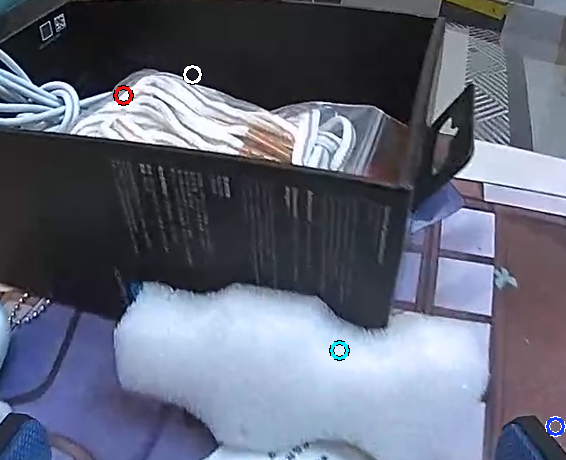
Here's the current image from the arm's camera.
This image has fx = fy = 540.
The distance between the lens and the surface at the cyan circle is 12.8 cm.
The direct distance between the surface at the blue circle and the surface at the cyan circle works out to 8.0 cm.
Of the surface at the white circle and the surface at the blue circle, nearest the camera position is the surface at the blue circle.
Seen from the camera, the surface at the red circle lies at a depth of 20.1 cm.
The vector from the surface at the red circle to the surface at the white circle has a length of 4.6 cm.
